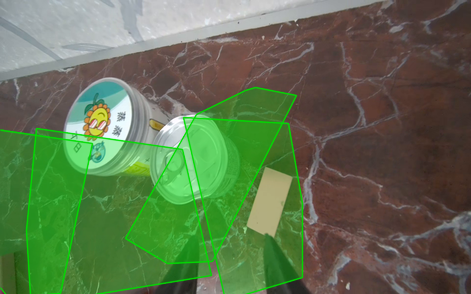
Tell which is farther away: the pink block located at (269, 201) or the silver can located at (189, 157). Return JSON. {"result": "pink block"}
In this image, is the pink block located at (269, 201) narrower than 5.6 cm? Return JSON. {"result": true}
